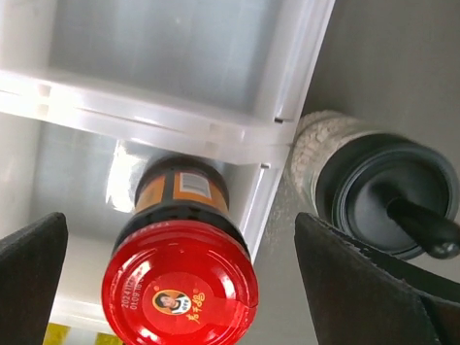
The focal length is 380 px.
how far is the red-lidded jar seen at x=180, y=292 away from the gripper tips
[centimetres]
3.0 cm away.
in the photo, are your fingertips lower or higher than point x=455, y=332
In the photo, the fingertips appear higher than point x=455, y=332.
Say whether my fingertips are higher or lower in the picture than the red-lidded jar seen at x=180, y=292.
The fingertips are higher in the picture.
